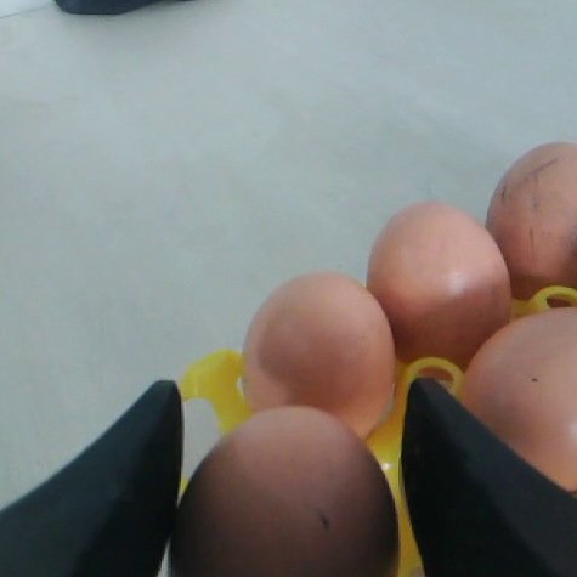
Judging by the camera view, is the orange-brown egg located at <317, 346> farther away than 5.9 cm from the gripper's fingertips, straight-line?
no
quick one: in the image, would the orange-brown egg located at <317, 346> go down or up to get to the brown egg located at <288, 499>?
down
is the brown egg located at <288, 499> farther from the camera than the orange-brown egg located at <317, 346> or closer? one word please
closer
